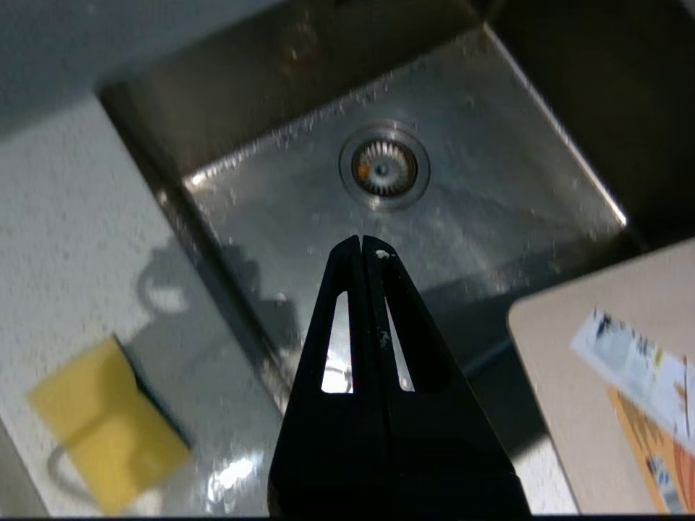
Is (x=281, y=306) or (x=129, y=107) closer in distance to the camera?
(x=129, y=107)

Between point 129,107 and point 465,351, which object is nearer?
point 129,107

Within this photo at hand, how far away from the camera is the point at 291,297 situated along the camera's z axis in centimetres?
55.1

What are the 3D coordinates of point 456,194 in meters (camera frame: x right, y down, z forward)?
(0.140, -0.084, 0.608)

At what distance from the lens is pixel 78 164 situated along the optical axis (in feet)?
1.06

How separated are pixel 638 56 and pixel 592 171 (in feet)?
0.53

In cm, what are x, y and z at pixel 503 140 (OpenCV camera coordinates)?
(20.8, -16.0, 63.5)

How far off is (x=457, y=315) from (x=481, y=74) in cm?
33.5

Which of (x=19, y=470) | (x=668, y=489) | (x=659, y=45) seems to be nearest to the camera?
(x=19, y=470)

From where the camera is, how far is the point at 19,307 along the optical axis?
29.6cm

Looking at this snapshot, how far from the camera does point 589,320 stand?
353mm

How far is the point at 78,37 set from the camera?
0.35 m

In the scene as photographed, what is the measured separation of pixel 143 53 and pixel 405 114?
0.35 m

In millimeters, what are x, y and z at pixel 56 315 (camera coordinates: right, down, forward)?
(-191, 36, 299)

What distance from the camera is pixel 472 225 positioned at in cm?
60.0

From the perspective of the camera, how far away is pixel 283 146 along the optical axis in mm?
584

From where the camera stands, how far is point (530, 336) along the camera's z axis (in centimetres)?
34.2

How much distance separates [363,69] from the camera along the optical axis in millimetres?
596

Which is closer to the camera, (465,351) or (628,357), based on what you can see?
(628,357)

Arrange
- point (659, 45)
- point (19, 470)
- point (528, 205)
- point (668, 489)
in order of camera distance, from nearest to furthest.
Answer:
point (19, 470)
point (668, 489)
point (659, 45)
point (528, 205)

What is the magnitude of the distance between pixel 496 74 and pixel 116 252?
558 millimetres

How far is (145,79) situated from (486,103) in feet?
1.45

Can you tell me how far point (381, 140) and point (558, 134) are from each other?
0.24 metres
